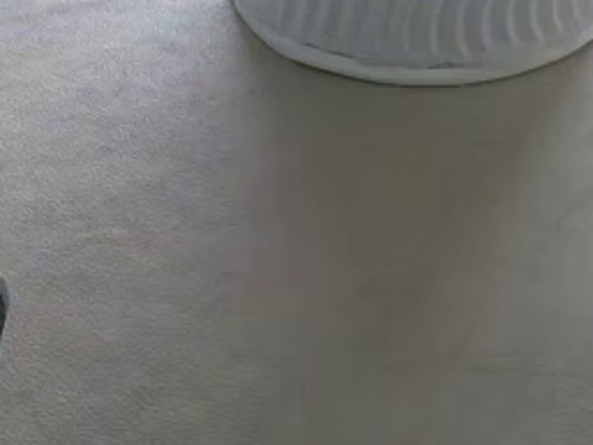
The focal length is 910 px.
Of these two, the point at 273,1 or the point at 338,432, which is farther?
the point at 273,1

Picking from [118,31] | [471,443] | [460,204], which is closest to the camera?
[471,443]

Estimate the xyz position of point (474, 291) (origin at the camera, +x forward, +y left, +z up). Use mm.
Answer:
(115, -22, -9)

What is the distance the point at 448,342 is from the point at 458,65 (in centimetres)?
5.1

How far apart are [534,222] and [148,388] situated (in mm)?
55

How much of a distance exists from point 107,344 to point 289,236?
2.8cm

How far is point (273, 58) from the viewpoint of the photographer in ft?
0.489

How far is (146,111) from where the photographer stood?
141 mm

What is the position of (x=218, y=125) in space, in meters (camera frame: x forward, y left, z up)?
(0.138, 0.012, 0.015)

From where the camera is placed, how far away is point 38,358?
109 mm

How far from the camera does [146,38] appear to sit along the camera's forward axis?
0.153 meters

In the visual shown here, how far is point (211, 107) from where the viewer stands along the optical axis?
142 millimetres

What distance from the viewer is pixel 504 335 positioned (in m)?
0.111

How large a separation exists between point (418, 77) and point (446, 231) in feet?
0.106

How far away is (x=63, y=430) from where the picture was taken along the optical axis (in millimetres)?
103

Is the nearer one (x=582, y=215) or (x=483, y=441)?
(x=483, y=441)

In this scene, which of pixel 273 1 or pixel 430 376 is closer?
pixel 430 376

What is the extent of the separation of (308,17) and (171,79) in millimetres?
24

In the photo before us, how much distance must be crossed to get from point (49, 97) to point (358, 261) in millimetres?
59

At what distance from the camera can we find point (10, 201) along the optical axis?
0.127 m

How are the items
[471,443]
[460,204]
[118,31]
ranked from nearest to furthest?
[471,443] < [460,204] < [118,31]

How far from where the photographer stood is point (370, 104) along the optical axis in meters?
0.140

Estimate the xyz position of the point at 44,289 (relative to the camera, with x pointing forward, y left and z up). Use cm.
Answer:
(11.7, 3.3, -0.9)
